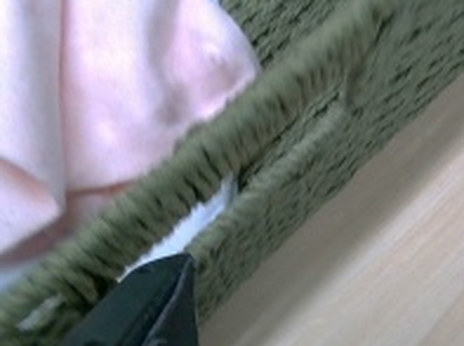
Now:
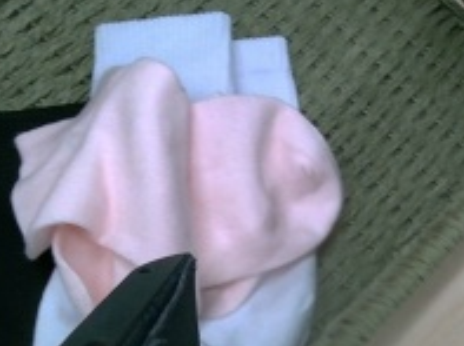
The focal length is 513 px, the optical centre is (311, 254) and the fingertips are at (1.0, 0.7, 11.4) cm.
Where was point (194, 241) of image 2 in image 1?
[70, 135]
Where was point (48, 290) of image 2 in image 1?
out of view
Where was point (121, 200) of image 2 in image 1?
out of view
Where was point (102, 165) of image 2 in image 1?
out of view
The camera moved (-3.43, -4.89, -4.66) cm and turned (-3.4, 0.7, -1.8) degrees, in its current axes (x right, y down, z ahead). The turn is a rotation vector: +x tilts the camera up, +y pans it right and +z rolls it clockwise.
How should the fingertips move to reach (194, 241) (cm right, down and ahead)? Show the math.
Same point in image 1: (70, 135)
Lens distortion: small
Corrected for the turn = (70, 135) rotated by (3.4, -0.7, 1.8) degrees = (63, 94)
Disparity in y = 94 − 241 = -147 px
Pixels from centre = 94 − 254 = -160 px
Depth = (focal length × move down − pixels from centre × move ahead) / disparity = (513 × (-4.89) − (-160) × (-4.66)) / (-147) = (-2508.57 − 745.6) / (-147) = -3254.17 / (-147) = 22.1 cm
Right of the camera = (x − centre x) × depth / focal length = (194 − 311) × 22.1 / 513 = -5.0 cm
Down from the camera = (y − centre y) × depth / focal length = (241 − 254) × 22.1 / 513 = -0.6 cm
From the fingertips = (right, down, depth) − fingertips = (-5.0, -0.6, 22.1) − (1.0, 0.7, 11.4) = (-6.0, -1.3, 10.7) cm
Between the fingers? no
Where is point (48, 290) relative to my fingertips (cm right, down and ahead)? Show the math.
Same point in image 1: out of view, so can't triangulate
Depth by eye ≈ 21.4 cm
Right of the camera = (x − centre x) × depth / focal length = (48 − 311) × 21.4 / 513 = -11.0 cm
Down from the camera = (y − centre y) × depth / focal length = (290 − 254) × 21.4 / 513 = 1.5 cm
From the fingertips = (right, down, depth) − fingertips = (-11.0, 1.5, 21.4) − (1.0, 0.7, 11.4) = (-12.0, 0.8, 10.0) cm
Between the fingers? no
